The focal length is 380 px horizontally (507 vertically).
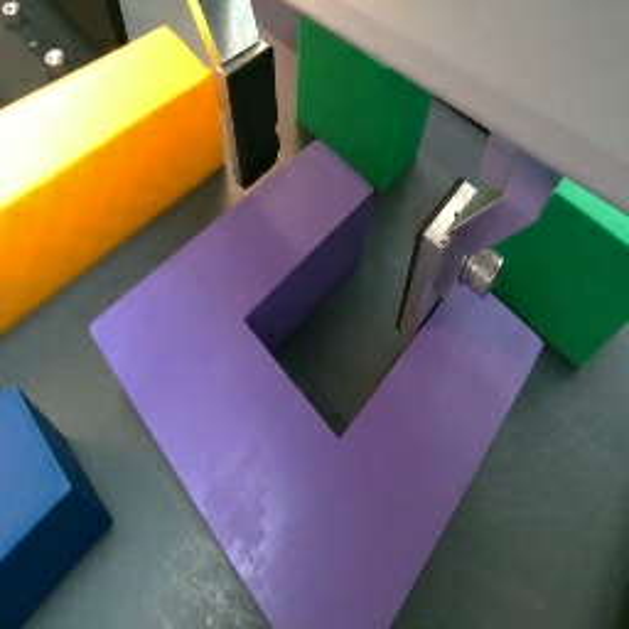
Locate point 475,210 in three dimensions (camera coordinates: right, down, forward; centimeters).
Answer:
(4.7, -2.2, 10.6)

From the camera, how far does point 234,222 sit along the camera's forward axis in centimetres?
13.3

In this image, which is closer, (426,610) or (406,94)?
(426,610)

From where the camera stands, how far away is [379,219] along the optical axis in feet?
0.590

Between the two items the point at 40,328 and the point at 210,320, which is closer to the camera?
the point at 210,320

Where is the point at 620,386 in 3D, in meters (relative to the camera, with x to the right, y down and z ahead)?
(0.123, 0.022, 0.150)

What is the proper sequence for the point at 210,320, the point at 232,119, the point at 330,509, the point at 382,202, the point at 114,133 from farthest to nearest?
the point at 382,202, the point at 232,119, the point at 114,133, the point at 210,320, the point at 330,509

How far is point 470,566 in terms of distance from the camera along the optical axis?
118 mm

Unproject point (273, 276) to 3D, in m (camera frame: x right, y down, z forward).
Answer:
(-0.011, -0.009, 0.125)

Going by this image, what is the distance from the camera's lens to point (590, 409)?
0.145 m

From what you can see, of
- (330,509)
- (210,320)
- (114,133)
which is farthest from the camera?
(114,133)

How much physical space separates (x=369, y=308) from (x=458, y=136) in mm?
107

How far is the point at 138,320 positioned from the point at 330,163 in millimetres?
83

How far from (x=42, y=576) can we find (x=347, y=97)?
17.2 centimetres

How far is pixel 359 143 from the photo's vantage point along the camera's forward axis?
0.183 meters

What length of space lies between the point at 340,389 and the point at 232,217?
61 millimetres

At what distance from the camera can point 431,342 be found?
118mm

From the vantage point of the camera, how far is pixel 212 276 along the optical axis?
123 millimetres

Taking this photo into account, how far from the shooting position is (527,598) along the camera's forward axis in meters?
0.116

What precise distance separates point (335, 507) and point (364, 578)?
1.4 centimetres

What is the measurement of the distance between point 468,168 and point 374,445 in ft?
0.474

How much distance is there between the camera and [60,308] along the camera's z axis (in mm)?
149
